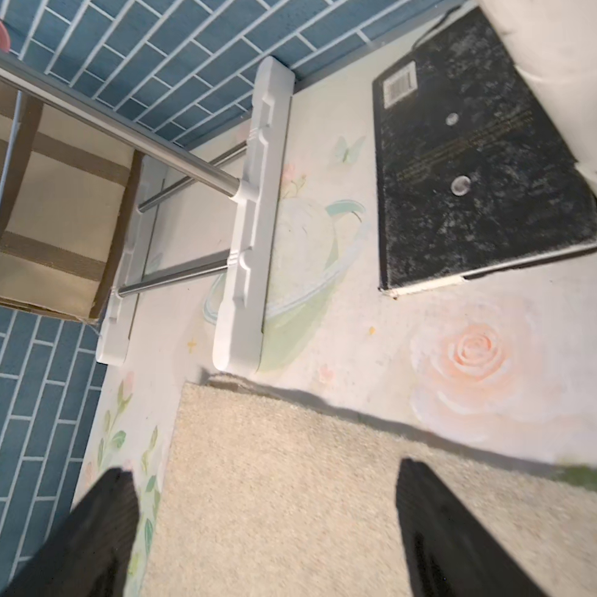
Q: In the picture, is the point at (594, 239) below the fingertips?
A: no
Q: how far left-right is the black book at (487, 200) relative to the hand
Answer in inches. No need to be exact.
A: right by 7
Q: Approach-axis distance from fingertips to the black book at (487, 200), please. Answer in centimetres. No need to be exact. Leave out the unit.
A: 22
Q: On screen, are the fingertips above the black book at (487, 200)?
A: no
